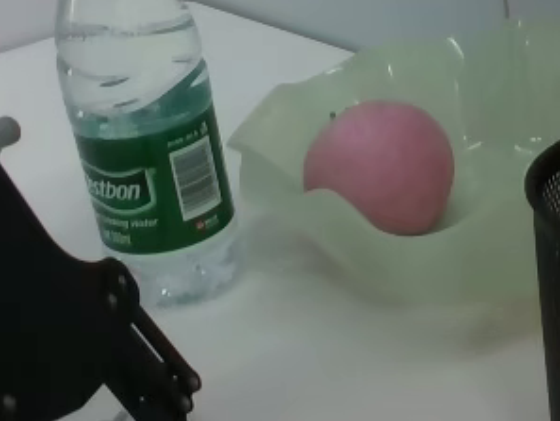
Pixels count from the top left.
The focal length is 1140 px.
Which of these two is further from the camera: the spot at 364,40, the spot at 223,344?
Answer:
the spot at 364,40
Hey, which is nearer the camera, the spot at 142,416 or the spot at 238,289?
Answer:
the spot at 142,416
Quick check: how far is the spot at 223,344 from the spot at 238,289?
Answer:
0.042 m
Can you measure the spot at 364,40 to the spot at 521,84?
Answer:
0.199 m
